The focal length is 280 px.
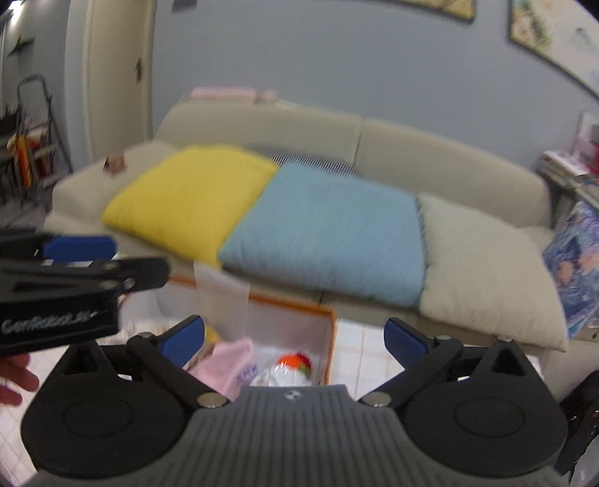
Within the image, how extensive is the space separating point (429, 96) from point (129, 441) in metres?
1.312

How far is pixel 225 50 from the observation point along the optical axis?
1070 mm

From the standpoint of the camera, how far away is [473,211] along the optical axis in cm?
66.7

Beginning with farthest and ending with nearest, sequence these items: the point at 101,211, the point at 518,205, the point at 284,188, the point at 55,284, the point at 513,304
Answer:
the point at 518,205 > the point at 101,211 > the point at 284,188 > the point at 513,304 > the point at 55,284

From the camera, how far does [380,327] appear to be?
499 millimetres

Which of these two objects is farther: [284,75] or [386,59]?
[284,75]

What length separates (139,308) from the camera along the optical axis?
37.1 centimetres

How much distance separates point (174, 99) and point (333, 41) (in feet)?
2.908

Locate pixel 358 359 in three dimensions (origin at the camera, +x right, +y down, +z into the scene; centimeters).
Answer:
(10.0, 17.0, 42.0)

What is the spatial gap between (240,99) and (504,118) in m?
1.220

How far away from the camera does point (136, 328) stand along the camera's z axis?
1.205 ft

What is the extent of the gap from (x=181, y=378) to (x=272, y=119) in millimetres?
1159

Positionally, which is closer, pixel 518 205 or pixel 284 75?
pixel 518 205

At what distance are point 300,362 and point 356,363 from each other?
0.101m

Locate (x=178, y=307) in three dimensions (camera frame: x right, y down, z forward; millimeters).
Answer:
(-188, 87, 417)

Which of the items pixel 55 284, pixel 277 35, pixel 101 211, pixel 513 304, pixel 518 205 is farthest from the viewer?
pixel 277 35

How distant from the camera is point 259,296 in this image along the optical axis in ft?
1.223

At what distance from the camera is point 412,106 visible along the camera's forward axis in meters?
1.014

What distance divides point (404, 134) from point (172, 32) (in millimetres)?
1294

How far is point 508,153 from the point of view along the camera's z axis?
96.4 centimetres

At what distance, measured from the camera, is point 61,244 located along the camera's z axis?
0.125 m

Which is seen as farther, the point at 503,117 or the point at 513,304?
the point at 503,117

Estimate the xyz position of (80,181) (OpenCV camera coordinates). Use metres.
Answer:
(-0.755, -0.249, 0.749)
